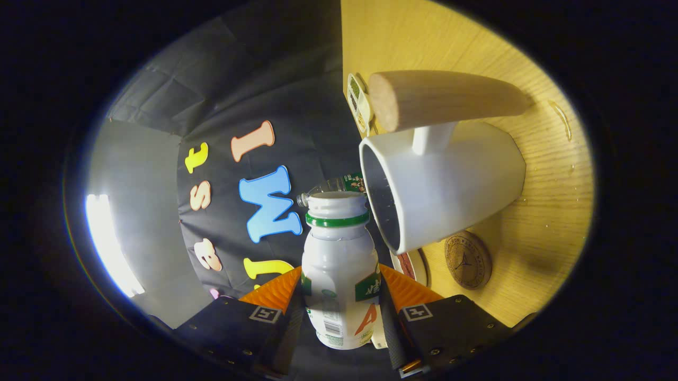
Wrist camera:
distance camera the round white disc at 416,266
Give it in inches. Depth: 10.2 inches.
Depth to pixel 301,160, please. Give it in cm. I'd estimate 79.3 centimeters.
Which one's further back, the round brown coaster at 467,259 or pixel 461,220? The round brown coaster at 467,259.
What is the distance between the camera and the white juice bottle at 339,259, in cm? I'd estimate 9.4 centimeters.
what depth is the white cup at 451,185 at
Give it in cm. The depth is 6.2 centimeters.
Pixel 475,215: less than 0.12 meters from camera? yes
